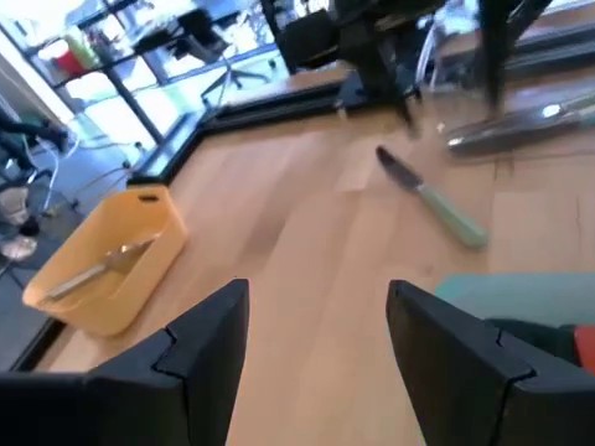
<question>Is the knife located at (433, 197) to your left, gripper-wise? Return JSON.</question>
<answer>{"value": false}</answer>
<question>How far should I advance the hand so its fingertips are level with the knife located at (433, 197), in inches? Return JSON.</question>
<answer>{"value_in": 12.8}</answer>
